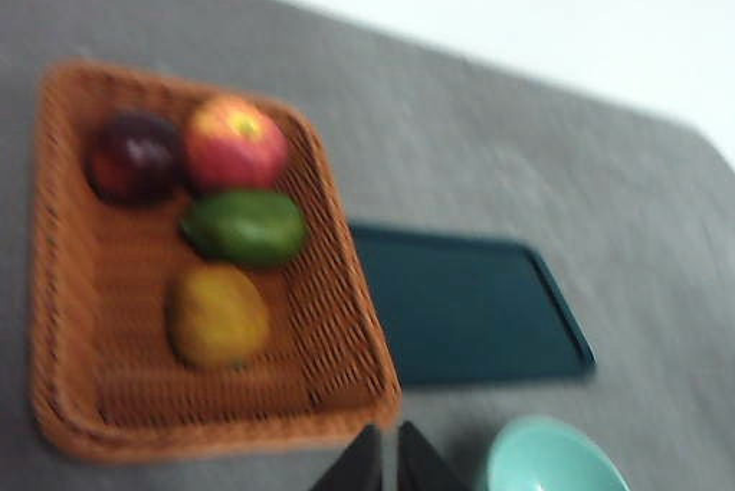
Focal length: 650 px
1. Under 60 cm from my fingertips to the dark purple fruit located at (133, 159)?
Yes.
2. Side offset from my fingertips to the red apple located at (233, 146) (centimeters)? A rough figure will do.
11 to the left
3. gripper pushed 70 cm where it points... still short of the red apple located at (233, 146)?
No.
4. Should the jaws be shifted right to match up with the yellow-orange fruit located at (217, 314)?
No.
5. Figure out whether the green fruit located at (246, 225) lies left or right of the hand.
left
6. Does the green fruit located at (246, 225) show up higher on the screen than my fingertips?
Yes.
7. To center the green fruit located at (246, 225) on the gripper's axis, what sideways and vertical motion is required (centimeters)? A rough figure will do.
10 to the left / 4 down
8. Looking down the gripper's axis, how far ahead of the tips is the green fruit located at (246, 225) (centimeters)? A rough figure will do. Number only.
31
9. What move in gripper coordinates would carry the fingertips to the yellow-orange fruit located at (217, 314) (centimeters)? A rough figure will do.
10 to the left / 8 down / 24 forward
